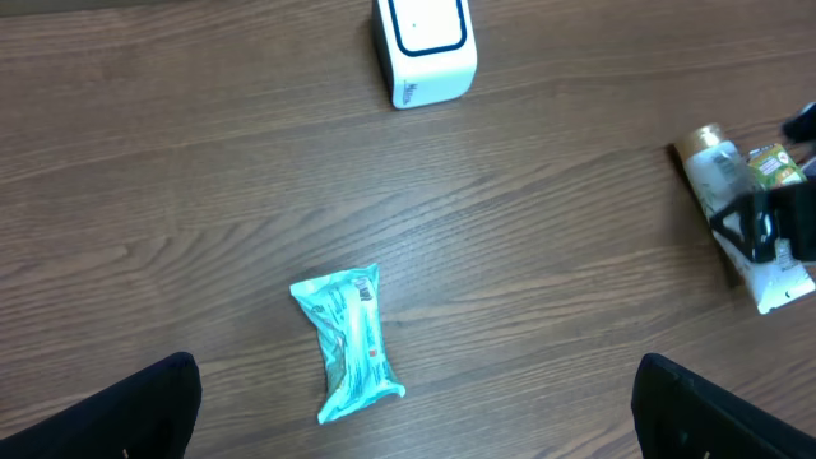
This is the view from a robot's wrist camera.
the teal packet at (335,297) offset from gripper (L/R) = 6.7 centimeters to the left.
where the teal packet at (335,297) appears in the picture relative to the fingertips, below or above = Above.
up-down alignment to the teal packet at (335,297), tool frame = 14.9 centimeters down.
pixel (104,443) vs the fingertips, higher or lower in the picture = Lower.
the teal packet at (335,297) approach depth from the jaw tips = 24.2 centimeters.
